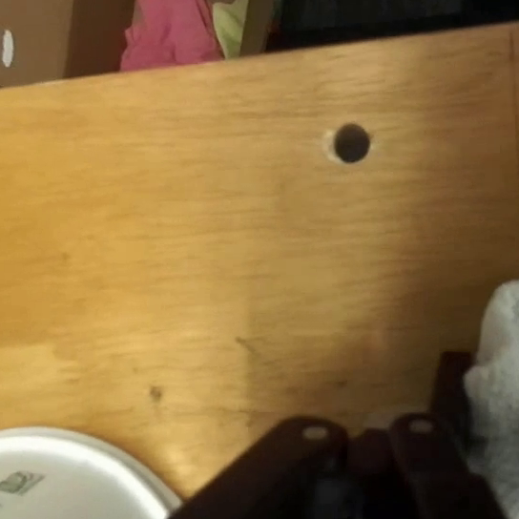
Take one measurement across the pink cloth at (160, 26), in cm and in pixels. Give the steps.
Physical size ≈ 13.6 cm
Edge pixels: (125, 33), (211, 18)
Size in the image = √((211 - 125)² + (33 - 18)²) = 87 px
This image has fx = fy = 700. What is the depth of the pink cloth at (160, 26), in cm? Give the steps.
Depth = focal length × physical size / size in the image = 700 × 13.6 / 87 = 109.4 cm
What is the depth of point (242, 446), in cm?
18.9
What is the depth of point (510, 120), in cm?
16.9
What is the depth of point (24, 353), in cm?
19.5
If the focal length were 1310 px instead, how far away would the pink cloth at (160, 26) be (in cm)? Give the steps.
Depth = focal length × physical size / size in the image = 1310 × 13.6 / 87 = 204.8 cm
